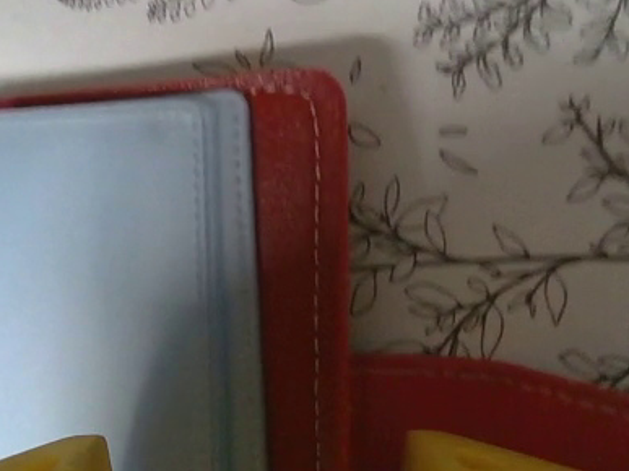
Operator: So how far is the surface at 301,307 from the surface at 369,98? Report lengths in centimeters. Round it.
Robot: 3 cm
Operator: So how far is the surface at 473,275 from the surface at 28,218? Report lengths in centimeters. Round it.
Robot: 7 cm
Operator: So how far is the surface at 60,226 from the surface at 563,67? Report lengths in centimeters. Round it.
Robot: 7 cm
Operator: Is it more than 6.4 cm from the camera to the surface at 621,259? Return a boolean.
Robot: true
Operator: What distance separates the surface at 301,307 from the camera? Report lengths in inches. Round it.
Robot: 4 in
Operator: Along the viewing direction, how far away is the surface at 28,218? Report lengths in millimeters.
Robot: 94 mm
